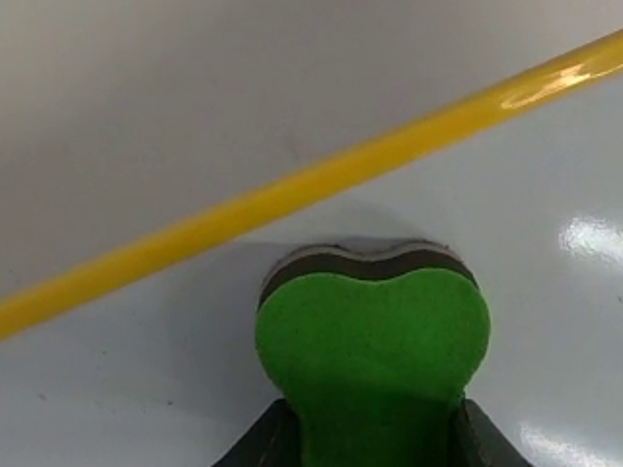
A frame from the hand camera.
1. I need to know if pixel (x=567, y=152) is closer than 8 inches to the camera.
yes
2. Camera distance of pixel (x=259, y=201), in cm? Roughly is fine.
14 centimeters
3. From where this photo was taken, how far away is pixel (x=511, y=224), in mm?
138 millimeters
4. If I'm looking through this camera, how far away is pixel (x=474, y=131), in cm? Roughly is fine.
13 centimeters
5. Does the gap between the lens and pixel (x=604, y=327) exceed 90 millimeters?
yes
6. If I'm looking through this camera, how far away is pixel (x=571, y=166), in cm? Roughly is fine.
14 centimeters
